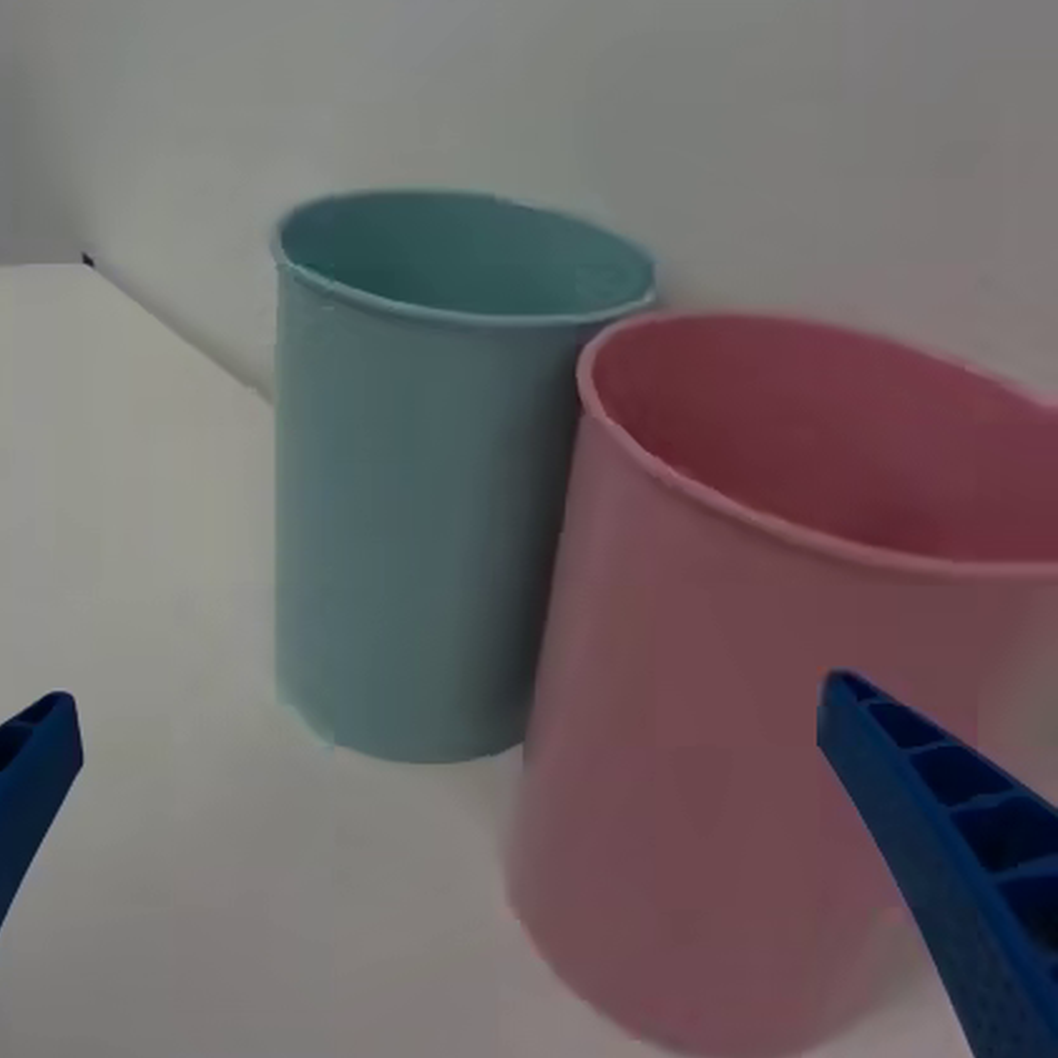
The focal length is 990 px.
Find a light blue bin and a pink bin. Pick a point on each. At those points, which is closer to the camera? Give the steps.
Light blue bin: at (428, 393), depth ≈ 35.9 cm
Pink bin: at (679, 830), depth ≈ 30.2 cm
Comparison: 30.2 < 35.9
Closer: pink bin
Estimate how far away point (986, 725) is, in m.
0.268
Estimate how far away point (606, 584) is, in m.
0.295
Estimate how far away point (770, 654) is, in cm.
25.8
